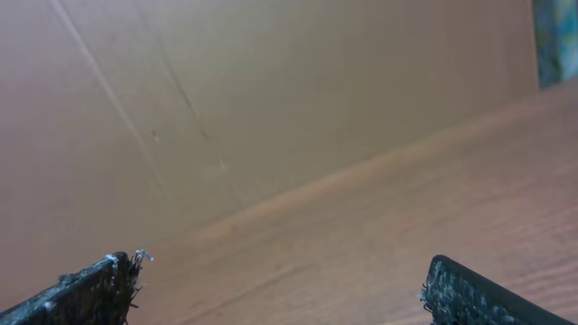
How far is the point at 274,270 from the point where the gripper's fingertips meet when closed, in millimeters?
355

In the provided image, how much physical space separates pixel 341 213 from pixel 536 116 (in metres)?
0.376

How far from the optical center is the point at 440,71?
57.7cm

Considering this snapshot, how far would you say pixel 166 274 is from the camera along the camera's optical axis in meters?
0.542

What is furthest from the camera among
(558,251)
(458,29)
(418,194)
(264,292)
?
(458,29)

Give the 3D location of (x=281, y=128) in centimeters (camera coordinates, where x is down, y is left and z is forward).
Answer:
(-6.8, 1.1, 61.2)

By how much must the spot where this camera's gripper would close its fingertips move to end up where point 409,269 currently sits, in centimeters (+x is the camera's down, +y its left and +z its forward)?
(8.8, -14.0, 23.6)

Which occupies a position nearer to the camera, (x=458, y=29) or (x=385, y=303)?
(x=385, y=303)

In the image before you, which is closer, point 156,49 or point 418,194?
point 418,194

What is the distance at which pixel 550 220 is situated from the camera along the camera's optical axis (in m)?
0.310

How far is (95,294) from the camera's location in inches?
2.96

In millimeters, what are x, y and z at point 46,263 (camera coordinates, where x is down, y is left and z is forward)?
(251, 591, 715)

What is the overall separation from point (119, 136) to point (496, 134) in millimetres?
725

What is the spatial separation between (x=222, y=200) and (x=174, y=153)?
0.146 meters

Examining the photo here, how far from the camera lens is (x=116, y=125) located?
610 millimetres

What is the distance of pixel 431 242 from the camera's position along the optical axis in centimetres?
35.3

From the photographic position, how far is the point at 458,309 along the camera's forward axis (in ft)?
0.258

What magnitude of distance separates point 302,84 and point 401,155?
24.3 centimetres

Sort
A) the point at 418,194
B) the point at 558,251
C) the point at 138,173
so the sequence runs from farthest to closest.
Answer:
the point at 138,173 → the point at 418,194 → the point at 558,251

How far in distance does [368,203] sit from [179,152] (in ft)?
1.321

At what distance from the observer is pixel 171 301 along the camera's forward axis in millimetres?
462

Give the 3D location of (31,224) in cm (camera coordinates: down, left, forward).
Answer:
(14.8, 59.9, 68.1)

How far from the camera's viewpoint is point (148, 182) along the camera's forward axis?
650 millimetres

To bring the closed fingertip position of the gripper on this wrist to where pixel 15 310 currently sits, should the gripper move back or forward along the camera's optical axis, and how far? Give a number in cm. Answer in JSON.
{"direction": "back", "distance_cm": 3.6}

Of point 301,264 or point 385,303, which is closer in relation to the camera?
point 385,303

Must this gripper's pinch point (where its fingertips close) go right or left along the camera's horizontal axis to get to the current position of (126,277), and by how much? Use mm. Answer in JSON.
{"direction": "left", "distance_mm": 49}

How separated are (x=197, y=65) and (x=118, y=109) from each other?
0.191 m
